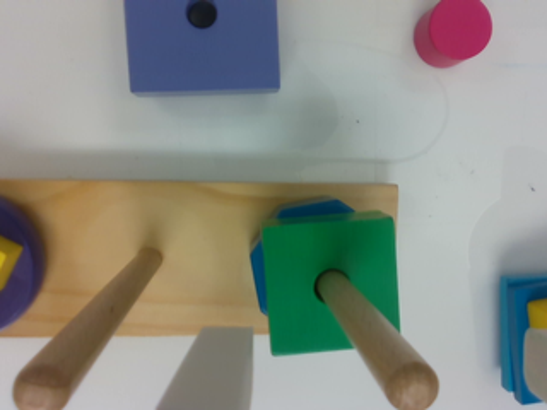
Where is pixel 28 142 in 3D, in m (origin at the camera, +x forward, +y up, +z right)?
(0.302, 0.035, -0.141)

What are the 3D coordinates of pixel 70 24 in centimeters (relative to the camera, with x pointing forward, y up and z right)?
(29.7, 10.1, -11.4)

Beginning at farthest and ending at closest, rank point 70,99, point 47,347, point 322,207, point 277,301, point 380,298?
point 70,99
point 322,207
point 277,301
point 47,347
point 380,298

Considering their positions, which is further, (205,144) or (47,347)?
(205,144)

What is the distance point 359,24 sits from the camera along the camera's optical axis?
0.306 meters

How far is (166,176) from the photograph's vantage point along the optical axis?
30.7cm

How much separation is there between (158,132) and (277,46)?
8.5 centimetres

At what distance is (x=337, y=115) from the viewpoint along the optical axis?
0.311 metres

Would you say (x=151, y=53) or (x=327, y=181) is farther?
(x=327, y=181)

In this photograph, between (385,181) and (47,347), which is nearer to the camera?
(47,347)

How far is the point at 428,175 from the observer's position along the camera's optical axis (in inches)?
12.47

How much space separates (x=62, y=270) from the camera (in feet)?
0.959

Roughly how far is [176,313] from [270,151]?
4.28 inches

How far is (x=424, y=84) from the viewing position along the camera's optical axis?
312 millimetres

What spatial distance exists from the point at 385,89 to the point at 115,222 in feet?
0.569

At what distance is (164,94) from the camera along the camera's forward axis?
288 millimetres

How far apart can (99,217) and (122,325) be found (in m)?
0.063

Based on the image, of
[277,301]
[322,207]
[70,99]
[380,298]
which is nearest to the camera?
[380,298]

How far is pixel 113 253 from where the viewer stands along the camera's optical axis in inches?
11.58

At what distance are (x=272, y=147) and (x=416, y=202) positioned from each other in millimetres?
93

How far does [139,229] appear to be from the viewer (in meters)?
0.294

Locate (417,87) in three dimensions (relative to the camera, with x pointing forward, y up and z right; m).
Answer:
(0.312, 0.069, 0.085)

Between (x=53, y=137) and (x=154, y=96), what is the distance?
0.204 feet
